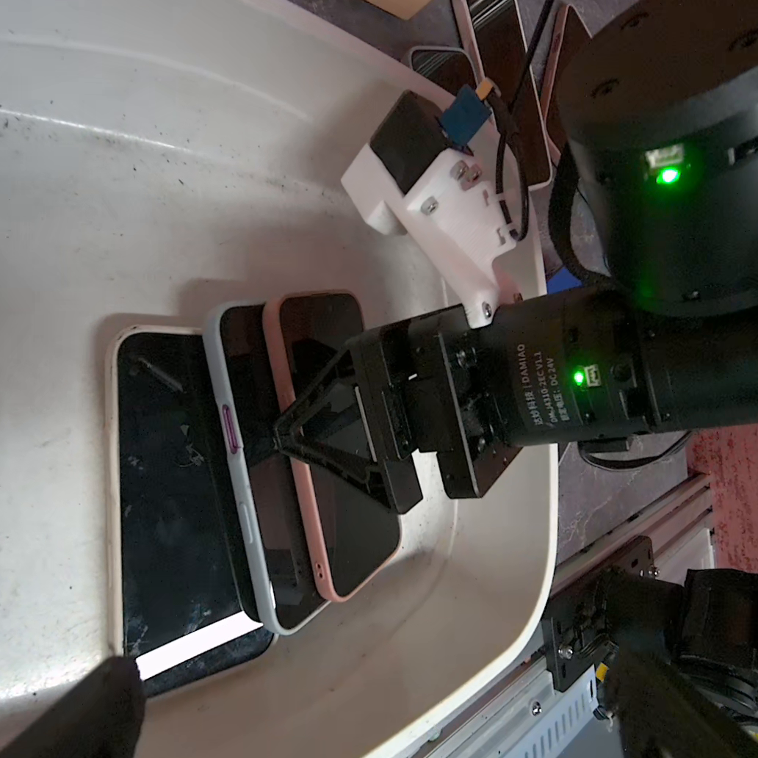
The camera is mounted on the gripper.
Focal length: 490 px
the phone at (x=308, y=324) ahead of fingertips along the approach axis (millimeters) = 171
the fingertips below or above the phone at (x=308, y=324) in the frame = below
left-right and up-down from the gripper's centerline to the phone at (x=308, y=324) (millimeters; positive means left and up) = (35, 7)
